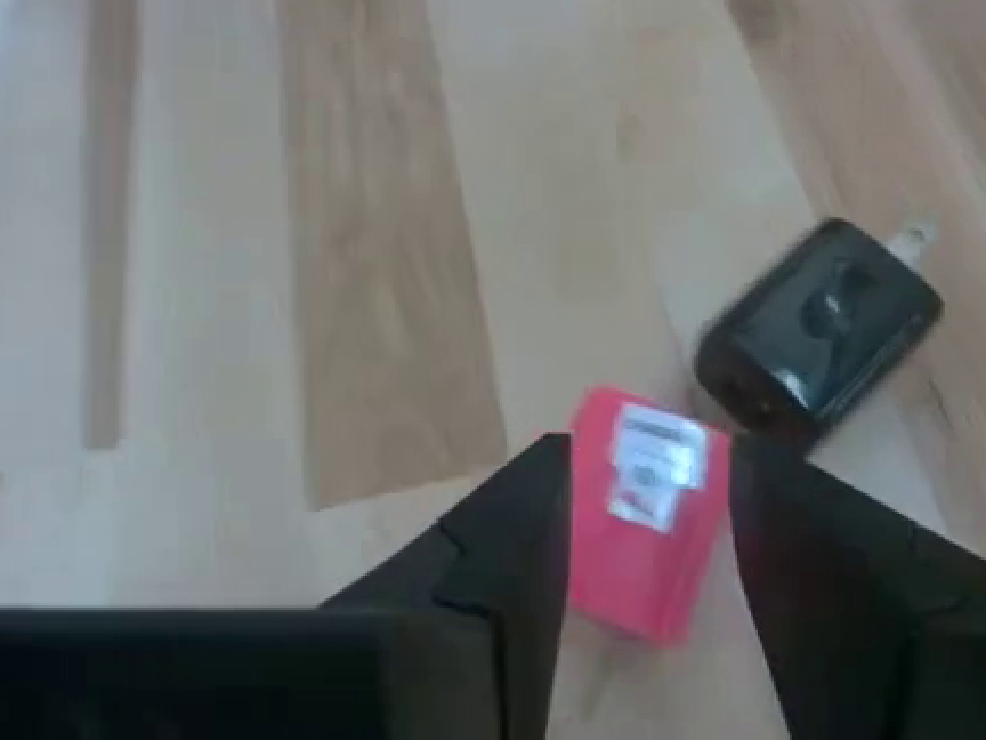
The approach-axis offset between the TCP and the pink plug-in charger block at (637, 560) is 6 millimetres.
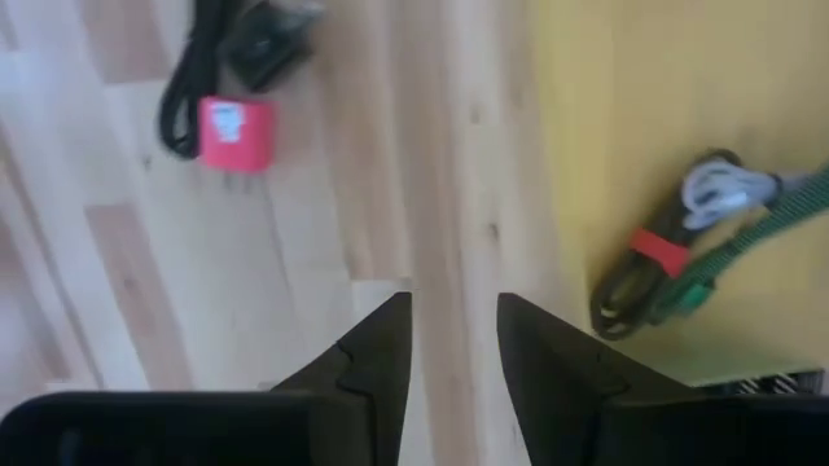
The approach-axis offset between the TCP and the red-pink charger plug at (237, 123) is 140 millimetres.
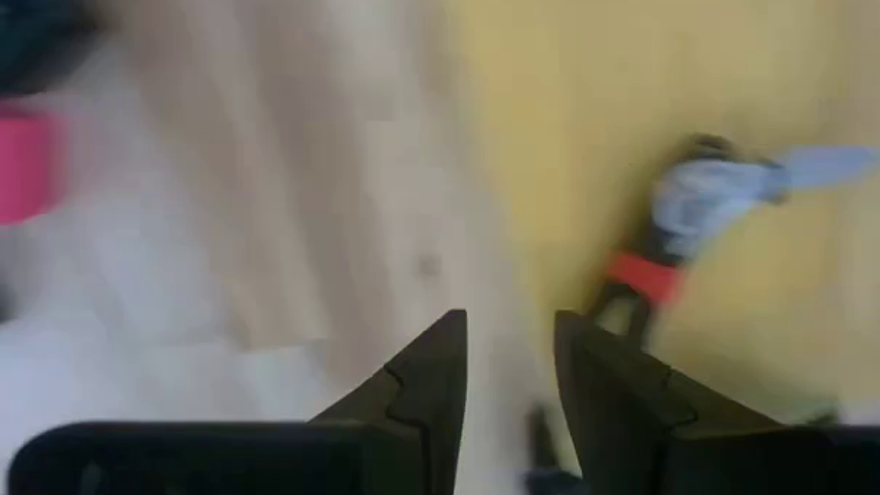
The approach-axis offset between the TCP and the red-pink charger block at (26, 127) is 73 millimetres.
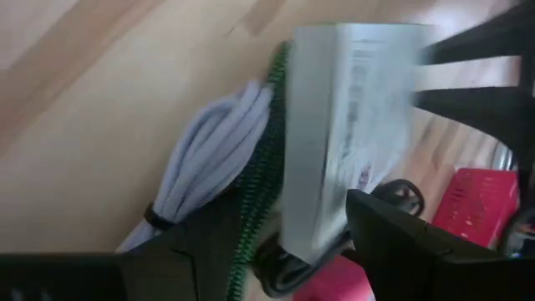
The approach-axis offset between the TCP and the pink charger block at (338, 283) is 21 millimetres.
